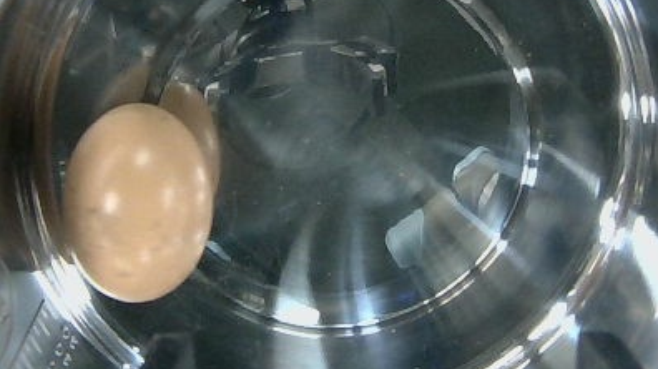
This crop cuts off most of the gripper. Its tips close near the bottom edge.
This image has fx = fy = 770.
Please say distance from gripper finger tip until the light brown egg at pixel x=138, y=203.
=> 9.8 cm
